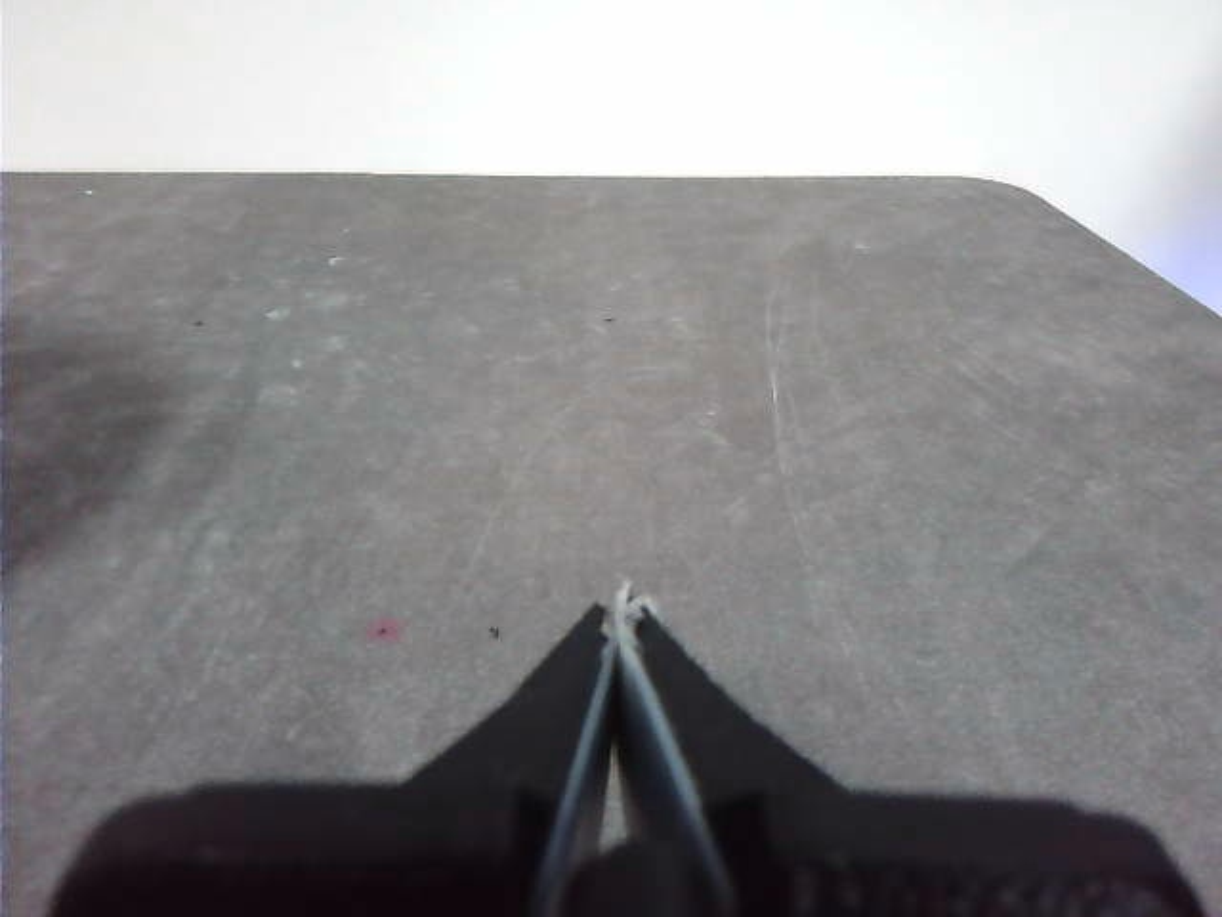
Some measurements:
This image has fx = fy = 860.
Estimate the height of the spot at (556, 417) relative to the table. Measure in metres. The spot at (556, 417) is 0.000 m above the table.
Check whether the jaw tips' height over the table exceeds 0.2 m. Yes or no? no
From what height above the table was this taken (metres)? The camera is 0.212 m above the table.
